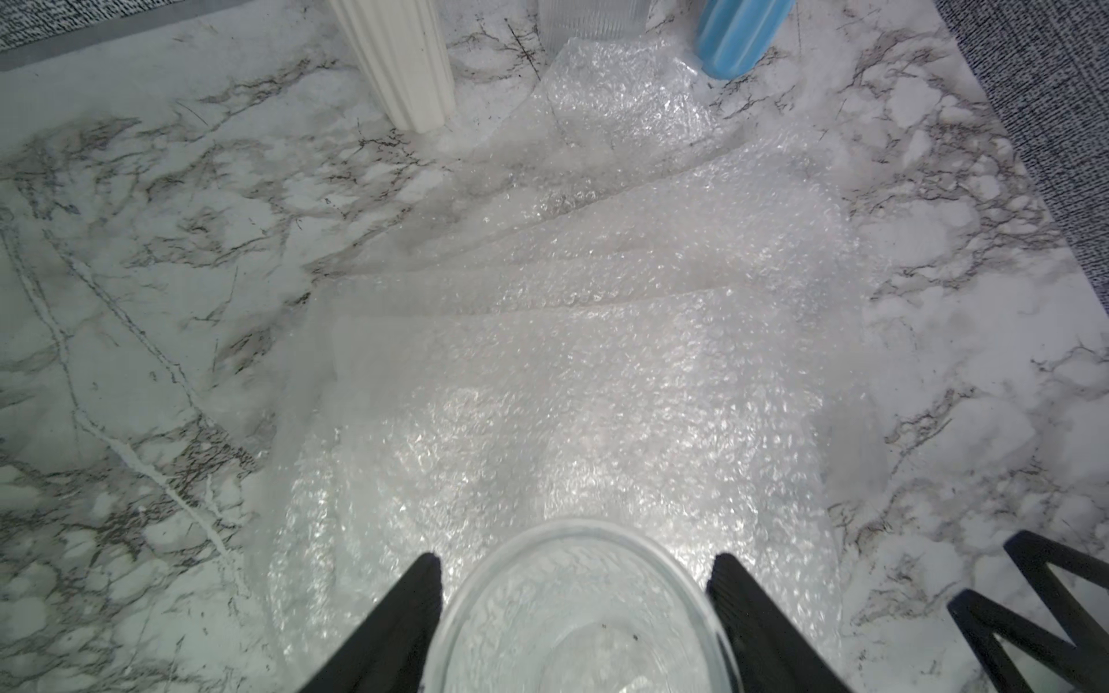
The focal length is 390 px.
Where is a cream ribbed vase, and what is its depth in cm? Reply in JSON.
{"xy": [394, 34], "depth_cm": 21.8}
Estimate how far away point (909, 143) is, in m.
0.332
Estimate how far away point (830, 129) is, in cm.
32.5
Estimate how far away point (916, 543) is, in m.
0.288
